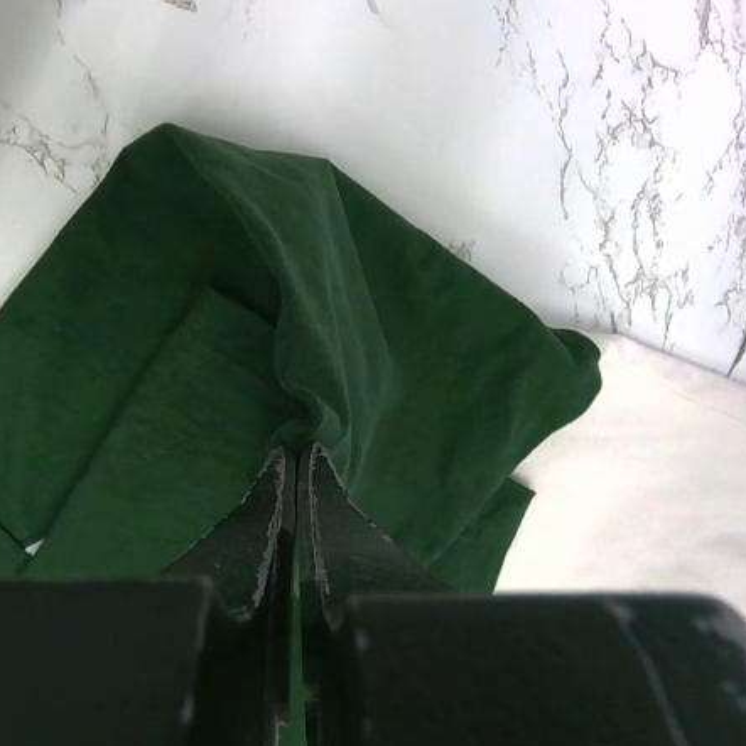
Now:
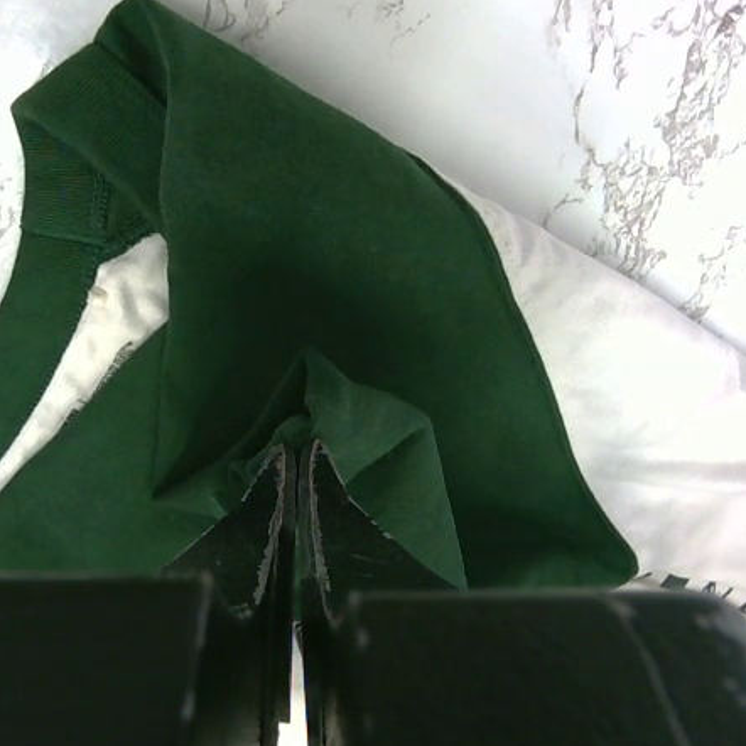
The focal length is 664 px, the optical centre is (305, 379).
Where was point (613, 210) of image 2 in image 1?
hidden
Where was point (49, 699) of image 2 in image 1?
on the gripper
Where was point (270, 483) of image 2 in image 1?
on the gripper
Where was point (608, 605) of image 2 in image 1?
on the gripper
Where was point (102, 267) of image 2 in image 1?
out of view
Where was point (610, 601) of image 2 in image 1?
on the gripper
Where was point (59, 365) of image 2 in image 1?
out of view
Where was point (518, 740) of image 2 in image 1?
on the gripper
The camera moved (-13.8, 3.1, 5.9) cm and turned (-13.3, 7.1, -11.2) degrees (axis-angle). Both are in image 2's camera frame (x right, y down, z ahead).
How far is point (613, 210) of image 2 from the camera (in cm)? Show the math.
In image 1: hidden, so can't triangulate
Estimated depth ≈ 23.8 cm
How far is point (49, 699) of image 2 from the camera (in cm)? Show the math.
In image 1: it moves with the camera, so can't triangulate
Estimated depth ≈ 3.0 cm
